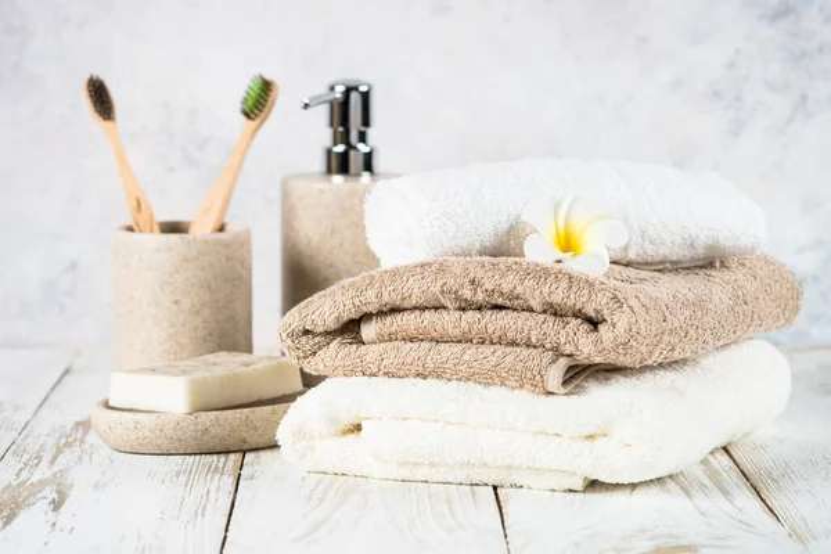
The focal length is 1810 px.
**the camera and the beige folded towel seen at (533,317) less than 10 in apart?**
no

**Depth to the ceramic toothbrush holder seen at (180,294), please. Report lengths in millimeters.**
Maybe 1016 mm.

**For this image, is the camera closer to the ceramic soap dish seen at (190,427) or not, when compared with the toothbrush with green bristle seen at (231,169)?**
yes

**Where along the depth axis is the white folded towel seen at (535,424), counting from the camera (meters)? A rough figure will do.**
That's 0.84 m.

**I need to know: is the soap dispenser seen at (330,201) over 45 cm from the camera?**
yes

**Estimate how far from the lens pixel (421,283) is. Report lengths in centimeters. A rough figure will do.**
85 cm, roughly.

